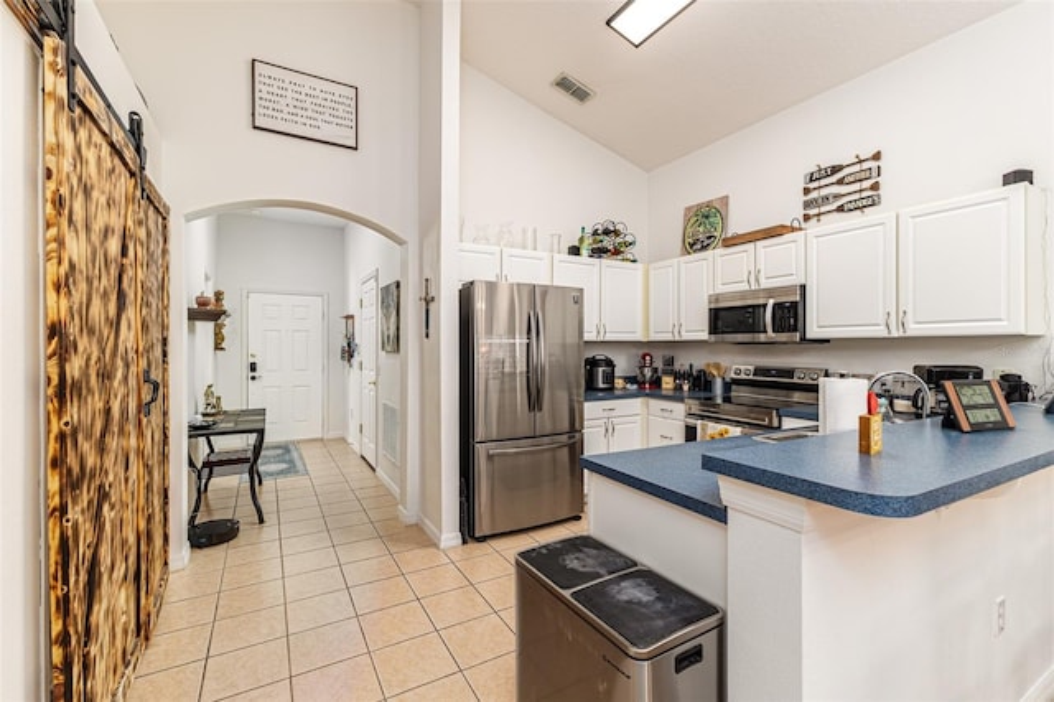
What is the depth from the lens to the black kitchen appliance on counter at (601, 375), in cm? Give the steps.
Edges: (600, 354), (600, 391)
Real size across the view ~ 34.4 cm
Apparent size = 391 - 354 = 37 px
Focal length ~ 470 px
Distance = focal length * real size / apparent size = 470 * 34.4 / 37 = 437.0 cm
